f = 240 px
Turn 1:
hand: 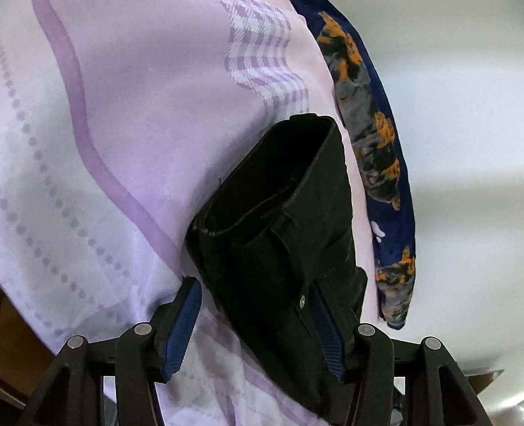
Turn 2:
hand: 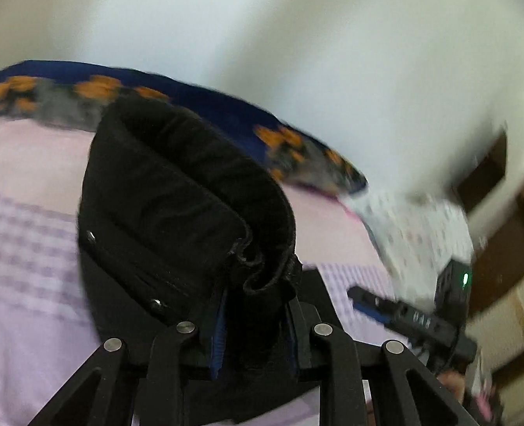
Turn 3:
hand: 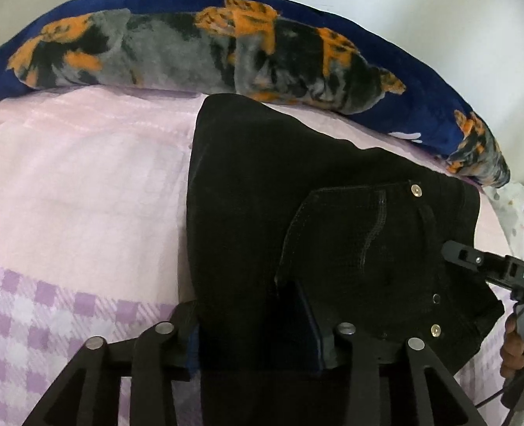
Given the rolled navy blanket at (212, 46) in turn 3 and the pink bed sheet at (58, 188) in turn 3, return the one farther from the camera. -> rolled navy blanket
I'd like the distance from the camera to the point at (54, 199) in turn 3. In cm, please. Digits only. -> 11.4
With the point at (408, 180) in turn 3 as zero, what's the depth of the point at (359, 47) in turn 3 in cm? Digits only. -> 4.7
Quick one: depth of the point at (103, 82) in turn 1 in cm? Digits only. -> 7.8
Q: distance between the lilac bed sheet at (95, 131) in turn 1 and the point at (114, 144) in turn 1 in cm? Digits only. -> 1.1
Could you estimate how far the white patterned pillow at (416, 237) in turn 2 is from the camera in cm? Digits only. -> 93.2
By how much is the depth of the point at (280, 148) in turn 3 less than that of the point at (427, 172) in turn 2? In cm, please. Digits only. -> 87.0
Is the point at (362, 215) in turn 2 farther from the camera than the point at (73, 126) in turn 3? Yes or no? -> yes
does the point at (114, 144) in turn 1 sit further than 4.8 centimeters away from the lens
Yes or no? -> yes
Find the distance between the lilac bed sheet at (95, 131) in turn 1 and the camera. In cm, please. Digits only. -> 8.2
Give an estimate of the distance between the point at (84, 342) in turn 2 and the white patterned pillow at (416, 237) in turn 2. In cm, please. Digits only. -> 116.8
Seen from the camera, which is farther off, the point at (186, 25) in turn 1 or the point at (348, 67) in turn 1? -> point at (348, 67) in turn 1
